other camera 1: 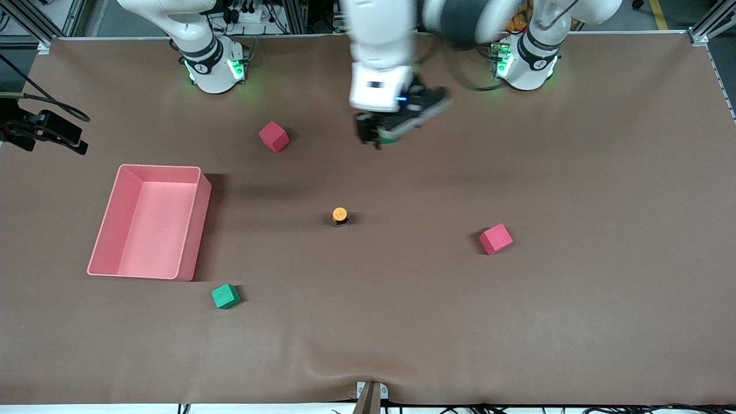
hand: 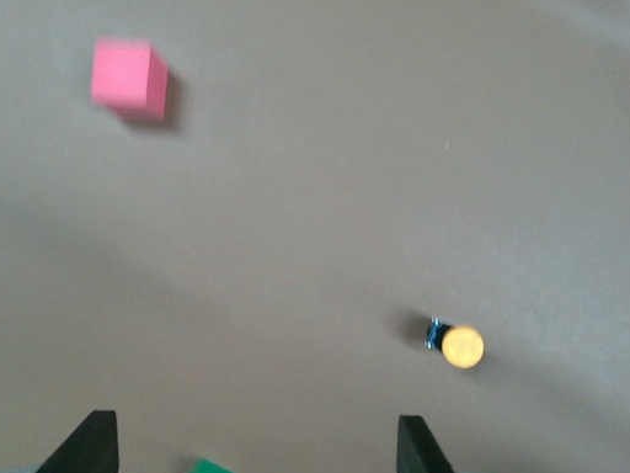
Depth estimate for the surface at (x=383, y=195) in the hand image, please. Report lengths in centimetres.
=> 53.9
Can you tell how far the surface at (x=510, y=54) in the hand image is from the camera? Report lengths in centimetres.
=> 54.3
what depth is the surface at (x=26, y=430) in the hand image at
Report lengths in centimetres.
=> 53.2
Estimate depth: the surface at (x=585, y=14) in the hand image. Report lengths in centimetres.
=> 54.3
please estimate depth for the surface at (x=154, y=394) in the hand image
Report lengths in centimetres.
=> 53.2
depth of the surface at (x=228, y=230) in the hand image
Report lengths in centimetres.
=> 53.8
